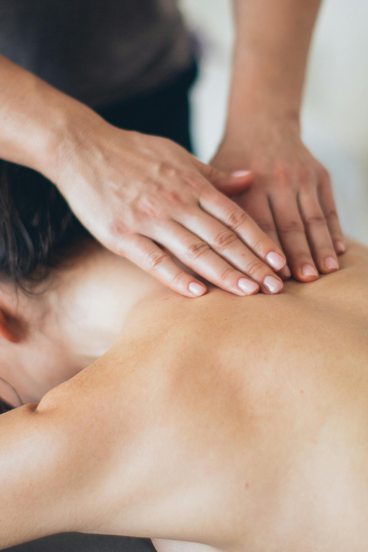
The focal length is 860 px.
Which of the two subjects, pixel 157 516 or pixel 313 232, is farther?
pixel 313 232

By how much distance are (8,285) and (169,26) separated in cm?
59

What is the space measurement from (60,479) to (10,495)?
2.3 inches

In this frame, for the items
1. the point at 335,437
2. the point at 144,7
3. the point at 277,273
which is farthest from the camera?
the point at 144,7

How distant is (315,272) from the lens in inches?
42.1

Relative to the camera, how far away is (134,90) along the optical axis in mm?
1460

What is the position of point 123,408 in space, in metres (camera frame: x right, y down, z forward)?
(-0.06, 0.14, 0.90)

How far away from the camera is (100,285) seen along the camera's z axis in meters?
1.14

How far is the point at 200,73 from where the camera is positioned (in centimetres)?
186

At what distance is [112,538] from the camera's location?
1124 millimetres

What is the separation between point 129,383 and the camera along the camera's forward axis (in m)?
0.92

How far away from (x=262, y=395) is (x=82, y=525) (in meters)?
0.25

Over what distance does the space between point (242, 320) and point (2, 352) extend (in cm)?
43

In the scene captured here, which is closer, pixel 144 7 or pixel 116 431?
pixel 116 431

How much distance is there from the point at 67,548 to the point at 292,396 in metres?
0.40

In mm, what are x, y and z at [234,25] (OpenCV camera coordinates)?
(93, -465, 1574)

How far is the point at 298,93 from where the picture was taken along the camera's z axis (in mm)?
1296

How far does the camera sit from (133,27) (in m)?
1.40

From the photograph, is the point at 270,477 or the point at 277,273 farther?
the point at 277,273

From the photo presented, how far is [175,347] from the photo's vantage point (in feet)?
3.05

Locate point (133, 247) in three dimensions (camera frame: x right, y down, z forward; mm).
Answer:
(-59, -33, 1001)

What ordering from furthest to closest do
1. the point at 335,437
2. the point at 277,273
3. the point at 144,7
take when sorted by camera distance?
the point at 144,7
the point at 277,273
the point at 335,437

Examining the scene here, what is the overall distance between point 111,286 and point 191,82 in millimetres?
599
